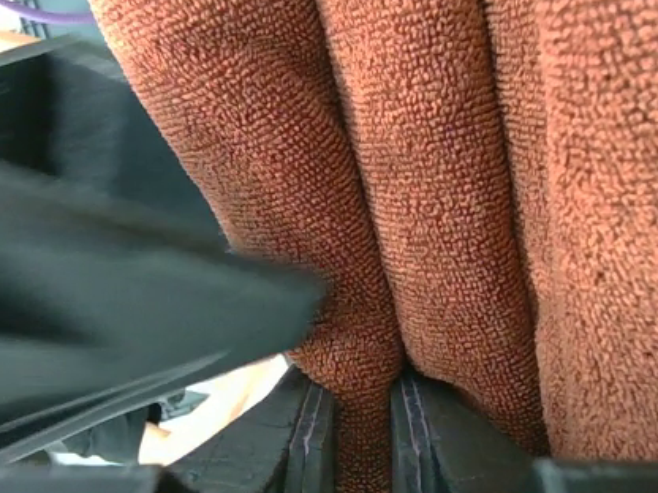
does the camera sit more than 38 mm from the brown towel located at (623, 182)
Yes

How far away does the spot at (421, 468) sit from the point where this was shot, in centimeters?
7.4 cm

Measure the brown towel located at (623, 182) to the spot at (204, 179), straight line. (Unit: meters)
0.065 m

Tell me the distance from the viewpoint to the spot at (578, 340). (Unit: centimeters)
9.1 cm

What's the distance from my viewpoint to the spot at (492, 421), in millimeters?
111 mm

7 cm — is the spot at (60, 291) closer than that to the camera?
No

